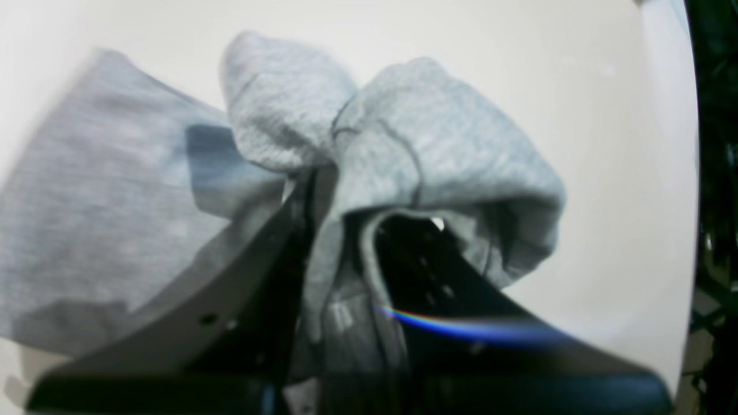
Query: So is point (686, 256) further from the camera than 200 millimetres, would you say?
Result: yes
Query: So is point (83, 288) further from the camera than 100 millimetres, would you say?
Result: yes
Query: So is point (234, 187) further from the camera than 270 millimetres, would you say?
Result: no
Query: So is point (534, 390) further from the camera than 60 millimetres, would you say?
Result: no
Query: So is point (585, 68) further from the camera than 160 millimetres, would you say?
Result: yes
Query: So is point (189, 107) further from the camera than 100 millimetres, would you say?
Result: yes
